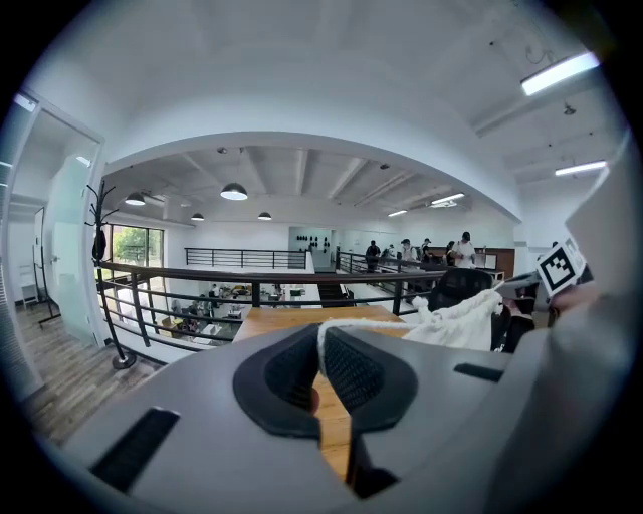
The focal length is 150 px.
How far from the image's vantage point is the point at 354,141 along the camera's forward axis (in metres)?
1.109

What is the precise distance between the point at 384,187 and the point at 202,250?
791.3 centimetres

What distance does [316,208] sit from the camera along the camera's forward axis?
260.72 inches

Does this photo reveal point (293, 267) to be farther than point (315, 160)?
Yes

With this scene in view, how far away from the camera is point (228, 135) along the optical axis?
0.952 meters

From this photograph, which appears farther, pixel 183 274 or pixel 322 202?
pixel 322 202

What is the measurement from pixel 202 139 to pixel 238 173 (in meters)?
3.899

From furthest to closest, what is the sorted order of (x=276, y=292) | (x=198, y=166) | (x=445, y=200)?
(x=276, y=292) → (x=445, y=200) → (x=198, y=166)

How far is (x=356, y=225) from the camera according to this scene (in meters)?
7.002

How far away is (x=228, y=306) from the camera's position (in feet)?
18.918

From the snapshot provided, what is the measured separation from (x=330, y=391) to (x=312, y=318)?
0.530m

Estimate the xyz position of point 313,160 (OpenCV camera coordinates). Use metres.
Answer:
(-0.168, -2.654, 3.911)

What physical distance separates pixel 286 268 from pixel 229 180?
423.6cm

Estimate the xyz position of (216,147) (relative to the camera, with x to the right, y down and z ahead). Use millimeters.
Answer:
(-963, -992, 1075)

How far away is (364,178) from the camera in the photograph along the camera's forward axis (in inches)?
182.49

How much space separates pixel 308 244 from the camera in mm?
6949

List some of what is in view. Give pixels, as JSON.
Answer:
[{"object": "cord", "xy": [347, 323]}, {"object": "bag", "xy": [457, 319]}]

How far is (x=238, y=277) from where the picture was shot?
42.52 inches
